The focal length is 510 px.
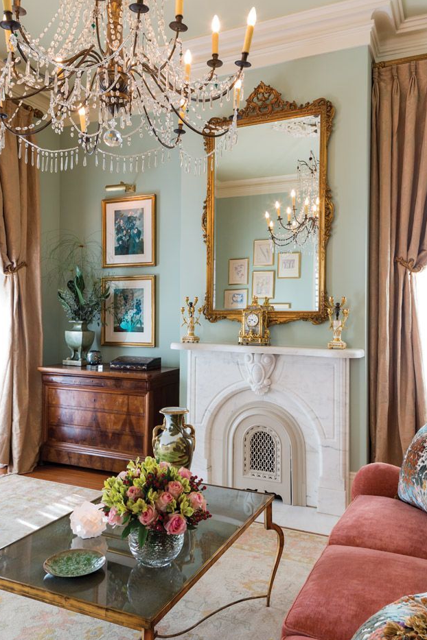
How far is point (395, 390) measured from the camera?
3344 mm

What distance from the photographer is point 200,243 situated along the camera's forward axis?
370cm

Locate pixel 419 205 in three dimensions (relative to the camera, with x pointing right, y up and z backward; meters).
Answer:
(1.30, 0.73, -3.21)

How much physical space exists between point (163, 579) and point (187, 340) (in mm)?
2171

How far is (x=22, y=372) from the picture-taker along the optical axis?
407 cm

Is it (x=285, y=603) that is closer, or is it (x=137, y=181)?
(x=285, y=603)

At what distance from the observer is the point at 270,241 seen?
3460 millimetres

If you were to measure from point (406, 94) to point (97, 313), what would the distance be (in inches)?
116

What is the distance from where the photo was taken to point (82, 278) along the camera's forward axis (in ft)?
14.3

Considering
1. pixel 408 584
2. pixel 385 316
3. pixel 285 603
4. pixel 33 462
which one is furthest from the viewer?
pixel 33 462

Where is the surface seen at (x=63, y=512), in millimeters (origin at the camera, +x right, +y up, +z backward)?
(-921, -1182, -3179)

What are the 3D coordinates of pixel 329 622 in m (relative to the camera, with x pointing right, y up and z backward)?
(0.30, -0.79, -1.36)

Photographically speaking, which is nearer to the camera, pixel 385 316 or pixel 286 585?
pixel 286 585

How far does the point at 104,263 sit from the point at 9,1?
3.00 meters

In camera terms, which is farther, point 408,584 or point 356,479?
point 356,479

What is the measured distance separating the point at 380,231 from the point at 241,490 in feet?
6.30

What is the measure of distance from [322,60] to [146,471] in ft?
9.50

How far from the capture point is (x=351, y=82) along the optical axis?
323cm

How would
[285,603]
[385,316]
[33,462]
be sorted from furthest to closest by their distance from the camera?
[33,462], [385,316], [285,603]

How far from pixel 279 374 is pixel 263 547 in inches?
41.3

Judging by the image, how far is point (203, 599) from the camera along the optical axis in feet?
7.33

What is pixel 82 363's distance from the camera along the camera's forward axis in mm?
4219

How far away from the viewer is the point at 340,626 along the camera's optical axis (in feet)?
4.42
